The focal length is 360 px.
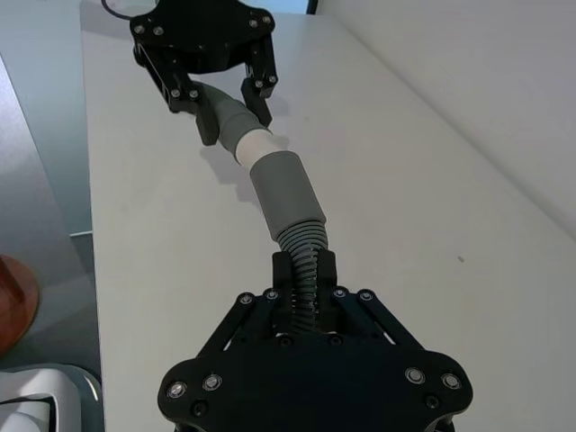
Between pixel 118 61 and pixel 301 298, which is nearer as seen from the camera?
pixel 301 298

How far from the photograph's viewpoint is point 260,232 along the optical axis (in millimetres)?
302

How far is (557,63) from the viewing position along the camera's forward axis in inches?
13.70

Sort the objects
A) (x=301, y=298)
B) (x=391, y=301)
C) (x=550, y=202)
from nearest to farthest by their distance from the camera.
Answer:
(x=301, y=298), (x=391, y=301), (x=550, y=202)

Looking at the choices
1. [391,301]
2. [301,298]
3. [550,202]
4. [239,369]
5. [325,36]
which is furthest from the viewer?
[325,36]

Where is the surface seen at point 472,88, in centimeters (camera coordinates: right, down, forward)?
(23.2, -16.2, 44.7)

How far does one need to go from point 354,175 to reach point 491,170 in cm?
16.3

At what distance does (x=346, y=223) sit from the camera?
13.25 inches

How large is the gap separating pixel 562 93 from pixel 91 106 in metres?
0.493

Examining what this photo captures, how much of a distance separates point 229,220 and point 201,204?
3.0cm

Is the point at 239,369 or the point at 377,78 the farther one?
the point at 377,78

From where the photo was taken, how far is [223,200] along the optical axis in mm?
321

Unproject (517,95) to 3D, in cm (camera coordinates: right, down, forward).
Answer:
(25.7, -13.5, 39.4)

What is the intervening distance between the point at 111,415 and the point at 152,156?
0.234 metres

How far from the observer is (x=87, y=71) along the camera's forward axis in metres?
0.431

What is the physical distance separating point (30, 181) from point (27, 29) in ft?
1.748

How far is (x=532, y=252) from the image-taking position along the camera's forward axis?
0.322 m

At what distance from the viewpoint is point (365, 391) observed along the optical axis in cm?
9.8

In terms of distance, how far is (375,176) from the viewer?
38.6 cm

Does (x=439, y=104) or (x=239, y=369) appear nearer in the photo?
(x=239, y=369)

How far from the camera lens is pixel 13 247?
1049mm

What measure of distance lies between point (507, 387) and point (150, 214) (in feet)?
0.988

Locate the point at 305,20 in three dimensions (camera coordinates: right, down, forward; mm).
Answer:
(29, -356, 639)
